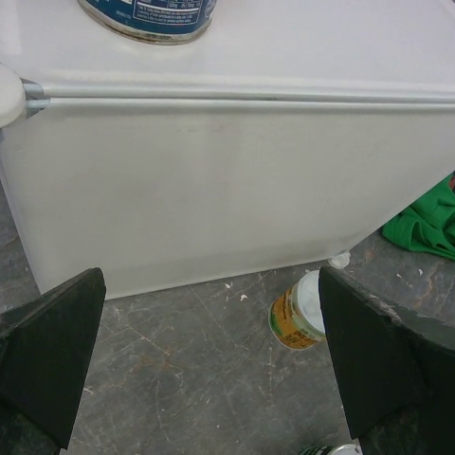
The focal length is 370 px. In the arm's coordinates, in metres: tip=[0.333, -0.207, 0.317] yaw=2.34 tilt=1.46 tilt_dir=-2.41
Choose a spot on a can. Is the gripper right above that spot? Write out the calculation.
Can: pixel (149, 21)
Where the gripper would land: (132, 392)
Error right in the picture ≈ -0.038 m, ignoring height (the point only appears right of the landing spot because of the viewpoint)
Error up in the picture ≈ 0.134 m
Picture right, in the arm's axes = (cos(yaw), sin(yaw)) = (cos(2.34), sin(2.34)) = (-0.696, 0.718)
Picture up, in the arm's axes = (-sin(yaw), cos(yaw)) = (-0.718, -0.696)
Move = error right × picture right + error up × picture up = -0.038 × (-0.696, 0.718) + 0.134 × (-0.718, -0.696) = (-0.070, -0.121) m
Goal = tip + move = (0.333, -0.207) + (-0.070, -0.121) = (0.263, -0.328) m
Distance to move = √((-0.070)² + (-0.121)²) = 0.140 m
Lined up (within 0.02 m)? 0.140 ≥ 0.02, so no
